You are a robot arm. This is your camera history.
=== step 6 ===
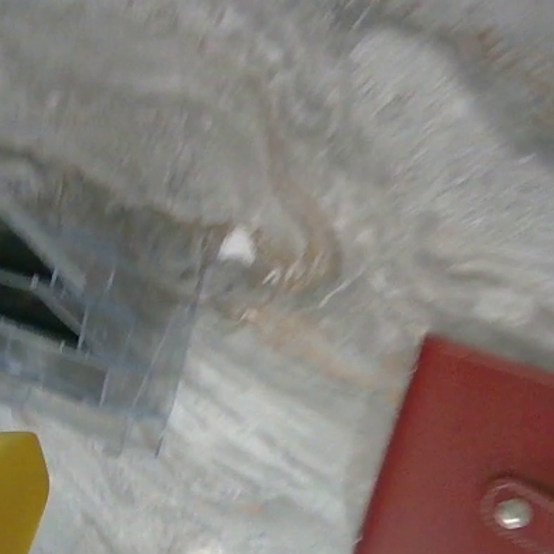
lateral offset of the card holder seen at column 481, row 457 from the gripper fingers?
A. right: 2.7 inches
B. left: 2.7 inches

A. right: 2.7 inches

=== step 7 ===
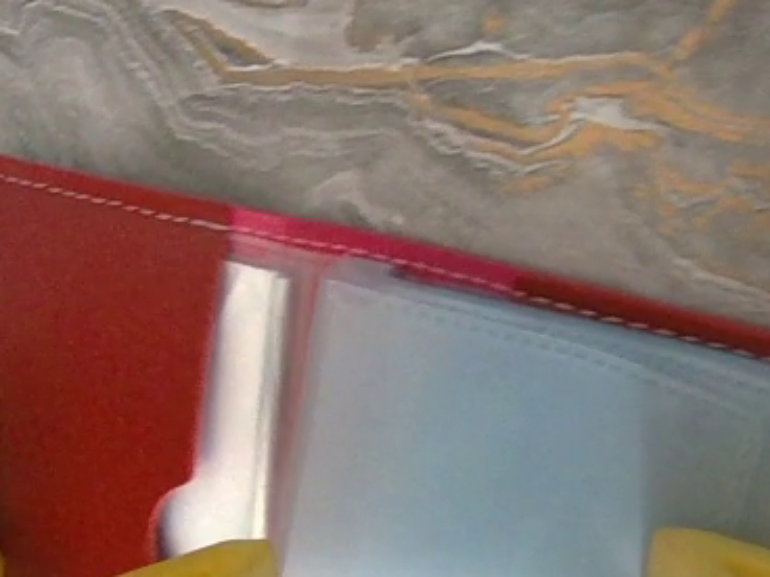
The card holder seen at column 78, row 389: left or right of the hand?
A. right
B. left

B. left

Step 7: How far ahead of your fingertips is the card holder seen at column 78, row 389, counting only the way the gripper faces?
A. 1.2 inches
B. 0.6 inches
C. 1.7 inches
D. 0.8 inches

C. 1.7 inches

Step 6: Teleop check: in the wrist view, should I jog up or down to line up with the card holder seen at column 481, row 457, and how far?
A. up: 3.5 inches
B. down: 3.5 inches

B. down: 3.5 inches

